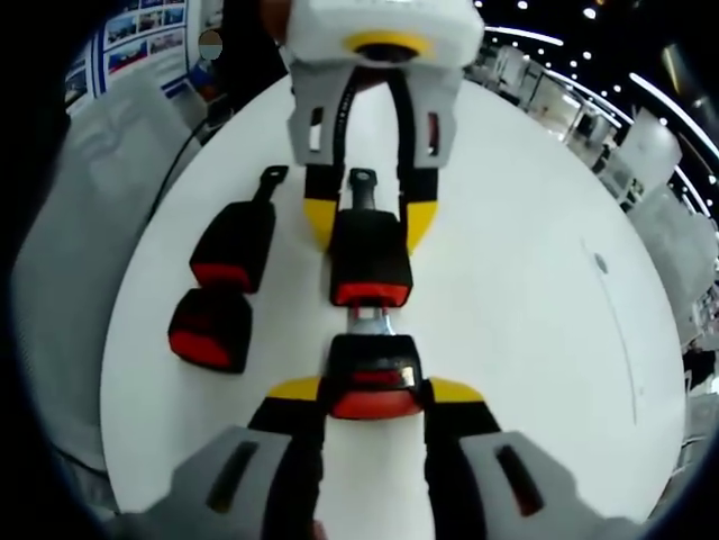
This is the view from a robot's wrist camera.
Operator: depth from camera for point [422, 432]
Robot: approx. 117 millimetres
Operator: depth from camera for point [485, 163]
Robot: approx. 309 millimetres
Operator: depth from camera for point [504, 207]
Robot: approx. 249 millimetres
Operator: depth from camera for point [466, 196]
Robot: approx. 246 millimetres
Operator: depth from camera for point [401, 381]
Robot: approx. 107 millimetres
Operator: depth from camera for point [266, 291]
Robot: approx. 155 millimetres
